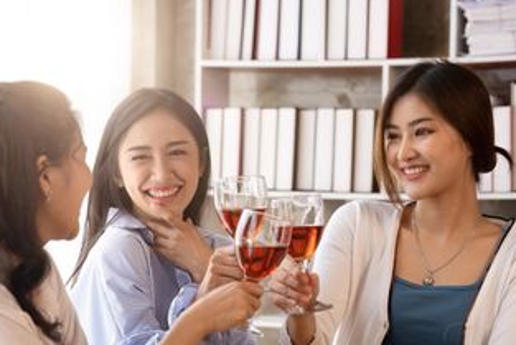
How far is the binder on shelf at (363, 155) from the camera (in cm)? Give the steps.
Endpoints: (365, 108), (362, 192)
Actual size ≈ 26.9 cm
Size in pixels = √((365 − 362)² + (192 − 108)²) = 84 px
Focal length ≈ 1300 px
Depth = focal length × actual size / size in pixels = 1300 × 26.9 / 84 = 416.3 cm
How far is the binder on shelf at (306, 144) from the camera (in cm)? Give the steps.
Endpoints: (306, 108), (303, 191)
Actual size ≈ 27.0 cm
Size in pixels = √((306 − 303)² + (191 − 108)²) = 83 px
Depth = focal length × actual size / size in pixels = 1300 × 27.0 / 83 = 422.9 cm
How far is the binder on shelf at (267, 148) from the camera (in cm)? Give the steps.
Endpoints: (270, 108), (267, 187)
Actual size ≈ 25.8 cm
Size in pixels = √((270 − 267)² + (187 − 108)²) = 79 px
Depth = focal length × actual size / size in pixels = 1300 × 25.8 / 79 = 424.6 cm
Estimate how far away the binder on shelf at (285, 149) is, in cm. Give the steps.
Endpoints: (288, 107), (283, 190)
Actual size ≈ 27.2 cm
Size in pixels = √((288 − 283)² + (190 − 107)²) = 83 px
Depth = focal length × actual size / size in pixels = 1300 × 27.2 / 83 = 426.0 cm
